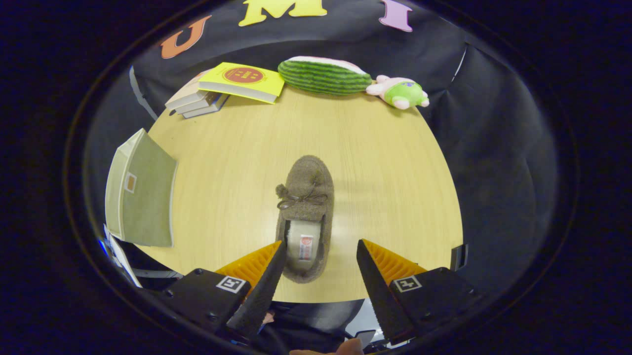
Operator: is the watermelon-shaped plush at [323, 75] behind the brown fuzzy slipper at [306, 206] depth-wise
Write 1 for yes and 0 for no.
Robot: 1
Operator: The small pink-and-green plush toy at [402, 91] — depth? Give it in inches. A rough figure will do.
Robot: 14 in
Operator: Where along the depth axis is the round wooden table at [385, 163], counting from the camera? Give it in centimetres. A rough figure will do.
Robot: 34 cm
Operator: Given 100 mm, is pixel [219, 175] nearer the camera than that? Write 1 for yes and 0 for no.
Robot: 0
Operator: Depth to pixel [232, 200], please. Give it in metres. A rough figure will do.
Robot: 0.30 m
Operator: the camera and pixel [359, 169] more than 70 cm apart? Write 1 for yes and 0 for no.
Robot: 0
